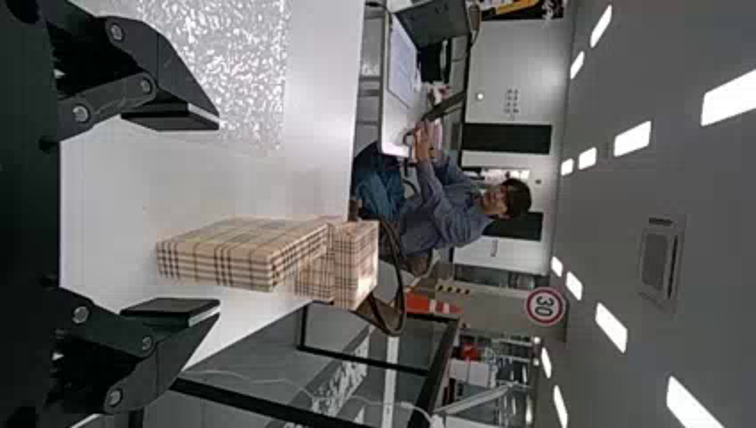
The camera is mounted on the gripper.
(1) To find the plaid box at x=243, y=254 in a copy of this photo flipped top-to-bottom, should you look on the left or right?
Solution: left
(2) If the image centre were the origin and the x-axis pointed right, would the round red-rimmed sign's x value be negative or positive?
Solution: positive
